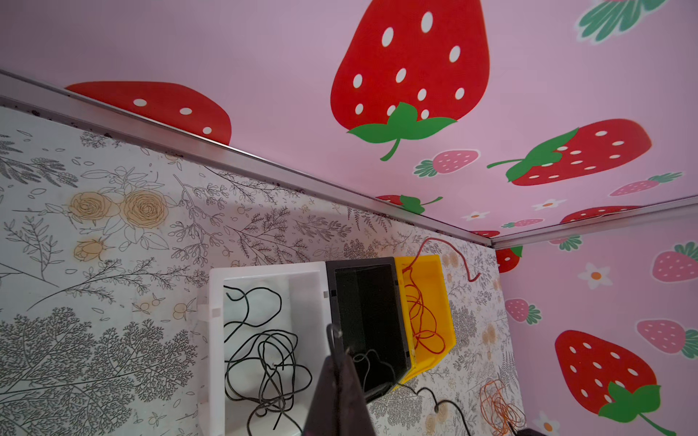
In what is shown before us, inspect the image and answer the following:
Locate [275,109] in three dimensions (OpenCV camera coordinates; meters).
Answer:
(-0.074, -0.130, 0.284)

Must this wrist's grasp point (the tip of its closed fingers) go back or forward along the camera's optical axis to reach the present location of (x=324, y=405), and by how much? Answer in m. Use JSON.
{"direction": "back", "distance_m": 0.026}

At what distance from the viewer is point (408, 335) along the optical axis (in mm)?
338

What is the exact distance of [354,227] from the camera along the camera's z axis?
428mm

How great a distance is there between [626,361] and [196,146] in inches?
38.27

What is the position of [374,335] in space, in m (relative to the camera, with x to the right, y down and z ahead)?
(0.054, 0.152, 0.369)

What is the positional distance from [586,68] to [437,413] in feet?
1.71

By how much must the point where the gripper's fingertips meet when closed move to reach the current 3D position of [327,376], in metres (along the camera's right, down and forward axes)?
(-0.003, -0.005, -0.014)

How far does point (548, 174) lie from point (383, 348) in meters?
0.41

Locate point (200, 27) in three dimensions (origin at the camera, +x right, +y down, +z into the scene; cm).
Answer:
(-11.4, -15.5, 20.1)

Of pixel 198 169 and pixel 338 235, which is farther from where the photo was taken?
pixel 338 235

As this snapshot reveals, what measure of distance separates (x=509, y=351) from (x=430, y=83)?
2.407 ft

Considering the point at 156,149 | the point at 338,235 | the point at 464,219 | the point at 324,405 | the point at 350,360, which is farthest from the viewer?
the point at 464,219

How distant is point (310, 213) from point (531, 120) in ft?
1.04

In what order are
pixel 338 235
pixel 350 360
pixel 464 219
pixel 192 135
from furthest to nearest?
pixel 464 219
pixel 338 235
pixel 192 135
pixel 350 360

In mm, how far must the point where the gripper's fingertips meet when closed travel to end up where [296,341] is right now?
229

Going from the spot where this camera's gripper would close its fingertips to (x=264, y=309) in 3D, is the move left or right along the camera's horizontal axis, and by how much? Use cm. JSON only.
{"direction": "left", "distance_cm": 9.1}

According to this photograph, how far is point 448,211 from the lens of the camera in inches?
22.94

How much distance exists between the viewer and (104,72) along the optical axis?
23.6 cm

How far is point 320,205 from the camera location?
39.6cm

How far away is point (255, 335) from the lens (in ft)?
0.94

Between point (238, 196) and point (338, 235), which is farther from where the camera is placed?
point (338, 235)

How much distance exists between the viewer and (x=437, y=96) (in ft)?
0.90

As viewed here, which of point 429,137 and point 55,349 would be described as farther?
point 429,137

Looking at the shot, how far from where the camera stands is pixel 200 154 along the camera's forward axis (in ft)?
1.02

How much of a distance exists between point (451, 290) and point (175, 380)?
0.54 meters

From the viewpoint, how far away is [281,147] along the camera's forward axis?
35.1cm
